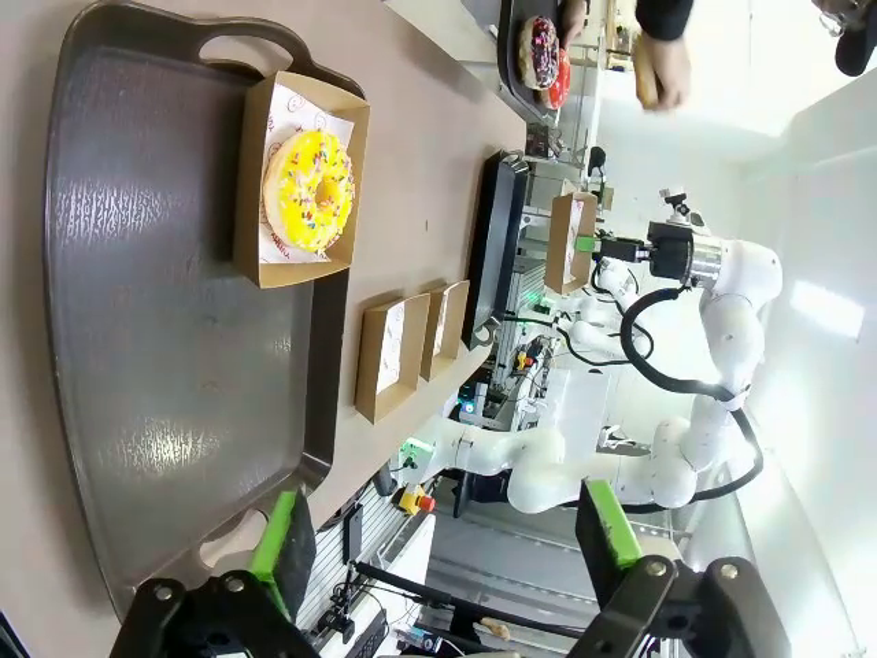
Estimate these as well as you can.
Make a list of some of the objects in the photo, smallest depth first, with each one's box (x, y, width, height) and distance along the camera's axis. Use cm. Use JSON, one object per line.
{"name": "black tray", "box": [44, 3, 319, 611], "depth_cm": 31.8}
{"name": "yellow frosted donut", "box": [263, 130, 92, 124], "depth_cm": 33.0}
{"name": "white paper liner", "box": [259, 85, 95, 178], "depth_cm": 33.5}
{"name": "brown cardboard box", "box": [234, 71, 136, 218], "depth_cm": 36.4}
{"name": "brown cardboard box", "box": [355, 293, 75, 131], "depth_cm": 60.5}
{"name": "white paper liner", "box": [377, 302, 27, 93], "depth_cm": 65.9}
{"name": "brown cardboard box", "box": [421, 281, 48, 100], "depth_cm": 83.0}
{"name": "black tray", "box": [462, 151, 67, 197], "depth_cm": 97.6}

